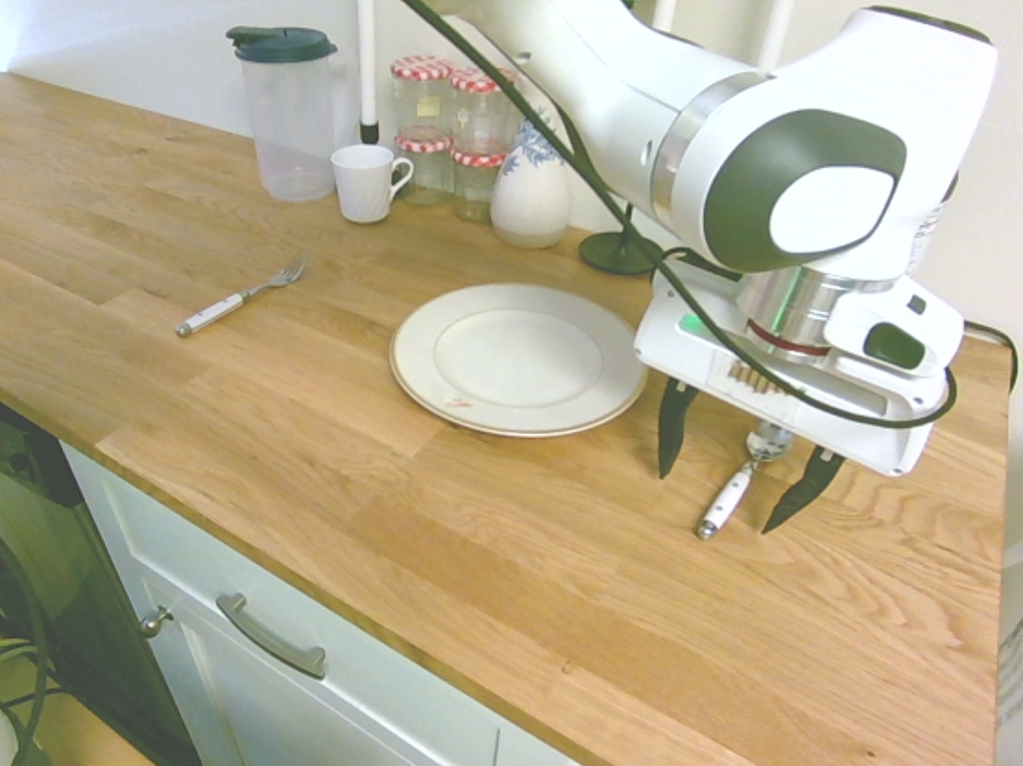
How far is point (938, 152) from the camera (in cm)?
37.1
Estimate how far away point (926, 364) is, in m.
0.411
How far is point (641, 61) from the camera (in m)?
0.411
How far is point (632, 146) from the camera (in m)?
0.403
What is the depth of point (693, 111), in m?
0.368
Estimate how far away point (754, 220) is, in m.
0.349
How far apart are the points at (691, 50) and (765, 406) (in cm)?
23.7
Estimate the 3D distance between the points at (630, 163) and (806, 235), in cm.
10.1
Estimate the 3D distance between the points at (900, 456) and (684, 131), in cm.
25.2
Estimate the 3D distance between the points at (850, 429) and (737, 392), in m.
0.073
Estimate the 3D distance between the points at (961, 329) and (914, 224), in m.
0.083
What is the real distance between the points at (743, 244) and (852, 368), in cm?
14.3
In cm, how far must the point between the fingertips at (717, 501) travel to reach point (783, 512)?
5.6
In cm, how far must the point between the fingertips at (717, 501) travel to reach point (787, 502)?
6.1
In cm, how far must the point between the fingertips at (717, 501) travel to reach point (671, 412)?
8.4
